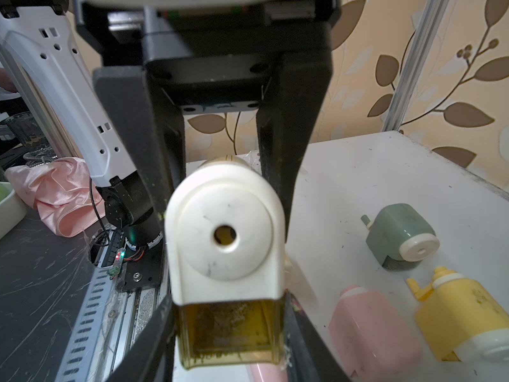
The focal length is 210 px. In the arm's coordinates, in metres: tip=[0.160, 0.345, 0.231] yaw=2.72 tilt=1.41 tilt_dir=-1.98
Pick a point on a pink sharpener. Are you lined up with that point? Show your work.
Pink sharpener: at (378, 346)
Where the gripper would land, going straight down: (231, 309)
Offset right in the image ~ 0.131 m
Offset up in the image ~ 0.036 m (measured in the arm's xy plane; from this camera angle, the point appears below the landing spot)
Image right, in the arm's axes = (cos(yaw), sin(yaw)) = (cos(2.72), sin(2.72)) = (-0.912, 0.409)
Image up, in the arm's axes = (-sin(yaw), cos(yaw)) = (-0.409, -0.912)
Move = offset right * image right + offset up * image up = 0.131 * (-0.912, 0.409) + 0.036 * (-0.409, -0.912) = (-0.134, 0.021) m
New position = tip + move = (0.160, 0.345) + (-0.134, 0.021) = (0.026, 0.366) m
Distance to move = sqrt((-0.134)**2 + 0.021**2) = 0.136 m
Lined up (within 0.02 m)? 0.136 >= 0.02, so no
